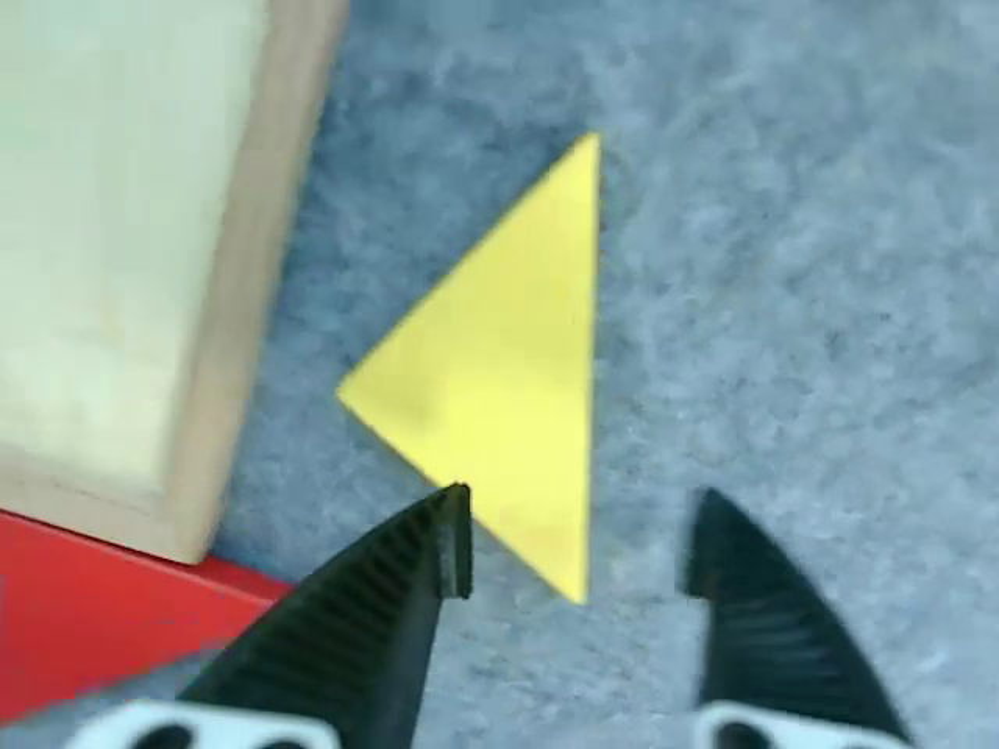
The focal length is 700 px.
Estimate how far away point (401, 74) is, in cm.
12.4
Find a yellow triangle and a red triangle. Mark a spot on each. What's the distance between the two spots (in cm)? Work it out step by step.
Yellow triangle: pixel (476, 389), depth ≈ 13.9 cm
Red triangle: pixel (95, 612), depth ≈ 15.4 cm
Gap in the image plane ≈ 9.7 cm
Depth gap = 15.4 - 13.9 = 1.5 cm
Total distance = √(gap in the image plane² + depth gap²) = √(9.7² + 1.5²) = 9.8 cm
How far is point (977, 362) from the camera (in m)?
0.142
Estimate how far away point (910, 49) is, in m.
0.123
